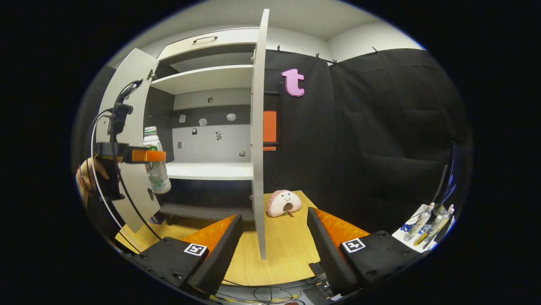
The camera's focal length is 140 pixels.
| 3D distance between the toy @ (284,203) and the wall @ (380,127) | 880 millimetres |
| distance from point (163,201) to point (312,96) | 1348 millimetres |
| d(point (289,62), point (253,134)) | 1134 millimetres |
